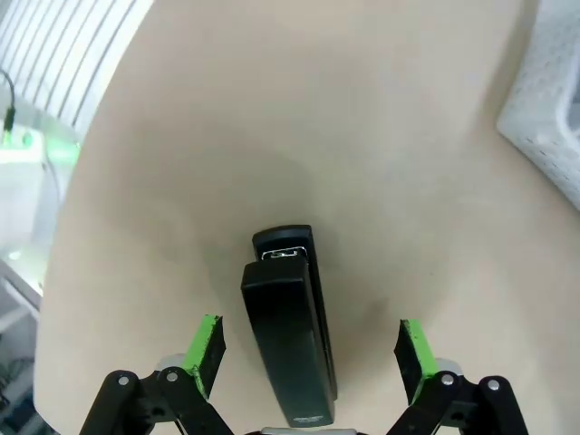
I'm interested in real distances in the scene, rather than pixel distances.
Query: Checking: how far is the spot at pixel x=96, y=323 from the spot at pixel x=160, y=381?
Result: 5.7 in.
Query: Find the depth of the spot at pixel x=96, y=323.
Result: 8.1 in.
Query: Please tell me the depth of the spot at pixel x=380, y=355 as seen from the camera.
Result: 7.5 in.
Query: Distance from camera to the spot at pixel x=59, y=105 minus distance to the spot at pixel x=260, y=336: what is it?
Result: 6.5 in.
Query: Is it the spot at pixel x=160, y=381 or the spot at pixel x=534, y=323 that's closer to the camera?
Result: The spot at pixel x=160, y=381.
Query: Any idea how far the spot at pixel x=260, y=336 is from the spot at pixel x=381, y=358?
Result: 3.8 in.
